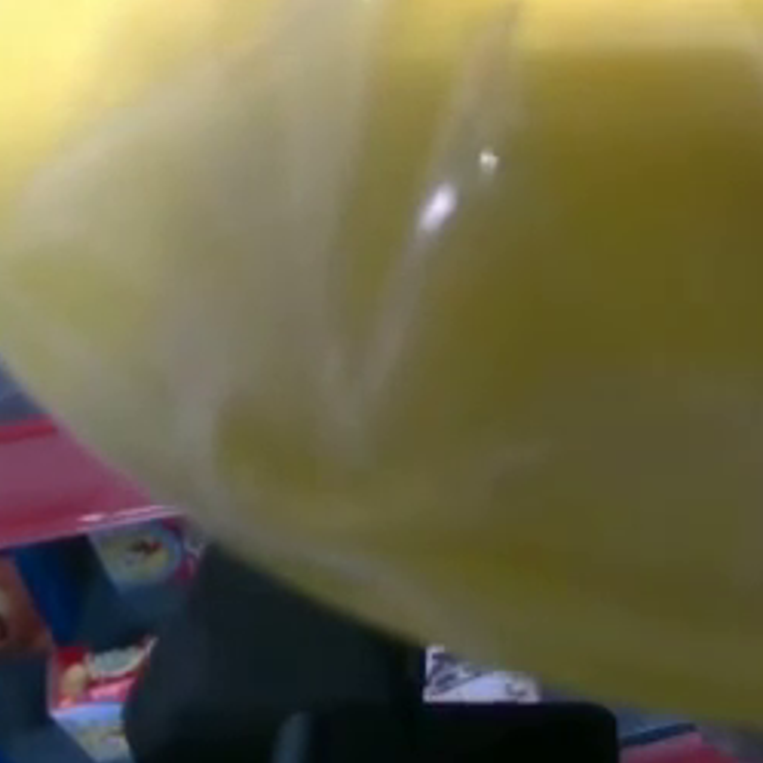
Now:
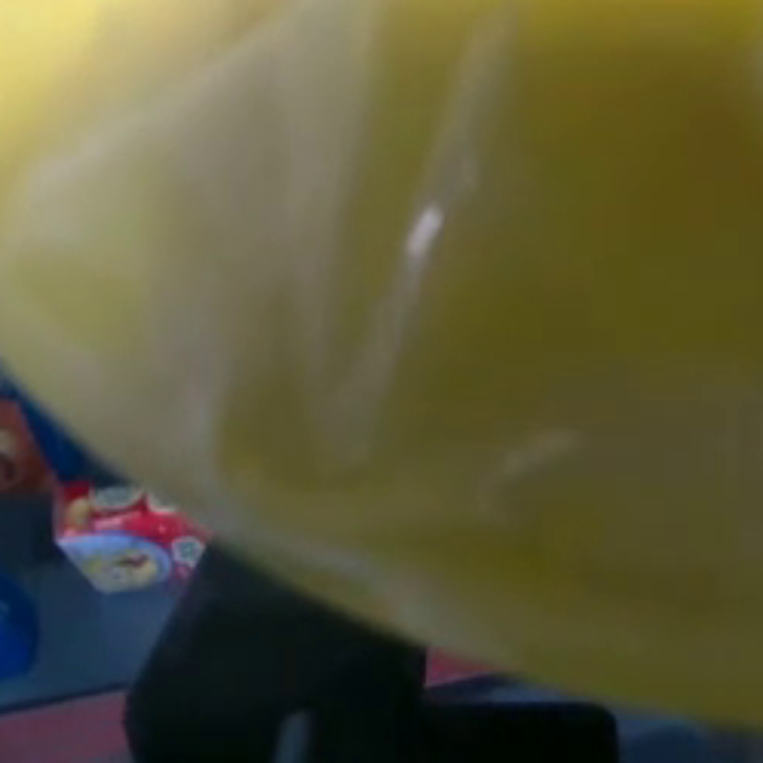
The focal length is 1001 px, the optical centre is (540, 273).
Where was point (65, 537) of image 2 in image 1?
[60, 708]
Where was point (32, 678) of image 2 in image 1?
out of view
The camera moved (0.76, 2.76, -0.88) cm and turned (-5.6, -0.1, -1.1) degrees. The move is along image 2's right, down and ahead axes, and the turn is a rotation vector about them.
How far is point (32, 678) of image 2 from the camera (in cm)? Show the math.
Same point in image 1: out of view, so can't triangulate
Depth by eye ≈ 61.1 cm
